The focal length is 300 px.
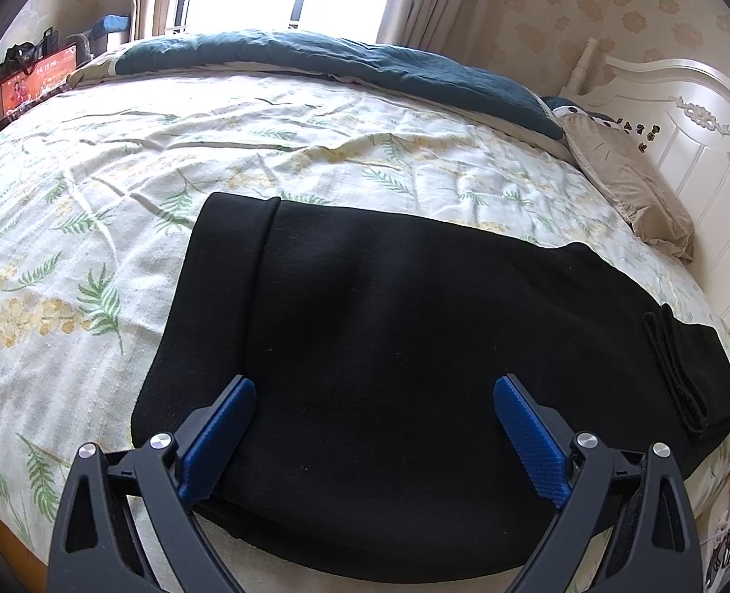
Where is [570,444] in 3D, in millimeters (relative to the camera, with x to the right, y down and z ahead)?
(56, 41, 62)

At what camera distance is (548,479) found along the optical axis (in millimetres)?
60

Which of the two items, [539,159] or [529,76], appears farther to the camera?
[529,76]

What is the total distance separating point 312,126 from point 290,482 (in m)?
0.37

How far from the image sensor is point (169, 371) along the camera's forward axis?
102 mm

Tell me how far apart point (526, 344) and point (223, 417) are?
15.1 centimetres

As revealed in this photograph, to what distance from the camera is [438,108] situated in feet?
2.01

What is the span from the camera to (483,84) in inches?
24.18

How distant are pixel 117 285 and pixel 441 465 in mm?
186

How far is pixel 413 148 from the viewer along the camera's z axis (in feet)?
1.17

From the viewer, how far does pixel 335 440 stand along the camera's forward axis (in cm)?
10.5

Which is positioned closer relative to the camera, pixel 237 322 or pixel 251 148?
pixel 237 322

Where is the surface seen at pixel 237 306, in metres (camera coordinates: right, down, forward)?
(-0.054, 0.004, 0.121)

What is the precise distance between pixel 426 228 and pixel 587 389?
144 mm

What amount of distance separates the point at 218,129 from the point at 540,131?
79.3 centimetres

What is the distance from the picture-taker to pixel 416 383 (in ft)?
0.41

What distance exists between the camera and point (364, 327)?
13.1 centimetres

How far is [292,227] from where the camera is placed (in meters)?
0.15

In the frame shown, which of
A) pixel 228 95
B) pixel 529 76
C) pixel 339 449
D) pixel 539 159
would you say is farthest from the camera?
pixel 529 76

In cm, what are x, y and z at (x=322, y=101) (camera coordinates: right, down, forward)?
(-7.6, -33.2, 43.7)

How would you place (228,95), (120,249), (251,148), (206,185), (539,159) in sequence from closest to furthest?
(120,249) → (206,185) → (251,148) → (228,95) → (539,159)

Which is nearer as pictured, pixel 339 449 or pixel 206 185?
pixel 339 449

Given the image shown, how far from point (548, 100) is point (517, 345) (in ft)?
3.34
